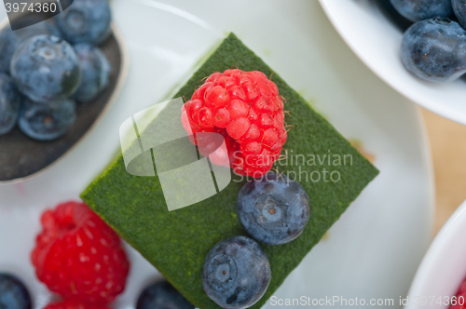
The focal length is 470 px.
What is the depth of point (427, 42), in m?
0.087
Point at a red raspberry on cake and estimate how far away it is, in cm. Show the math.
Pixel: (239, 118)
Edges: (207, 78), (275, 160)
Apparent size = sqrt((275 - 207)^2 + (160 - 78)^2) = 107 px
Physical size ≈ 2.0 cm
Distance from the camera = focal length * physical size / apparent size = 470 * 2.0 / 107 = 8.8 cm
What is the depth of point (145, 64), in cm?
11.9
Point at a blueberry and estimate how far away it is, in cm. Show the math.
Pixel: (273, 208)
Edges: (238, 194), (307, 221)
Apparent size = sqrt((307 - 238)^2 + (221 - 194)^2) = 74 px
Physical size ≈ 1.5 cm
Distance from the camera = focal length * physical size / apparent size = 470 * 1.5 / 74 = 9.5 cm
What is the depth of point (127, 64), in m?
0.115
